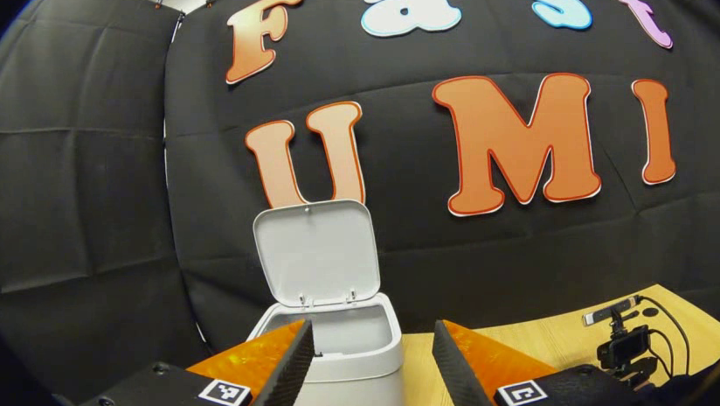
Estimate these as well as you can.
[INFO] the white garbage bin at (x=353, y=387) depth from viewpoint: 0.314 m
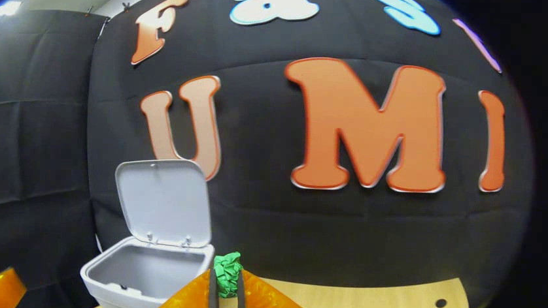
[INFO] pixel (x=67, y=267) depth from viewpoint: 0.389 m
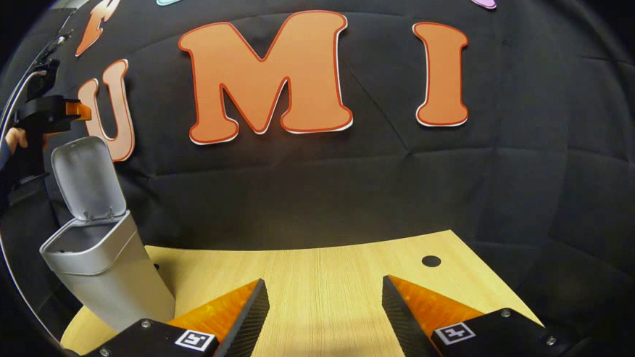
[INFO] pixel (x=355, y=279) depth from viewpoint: 0.537 m
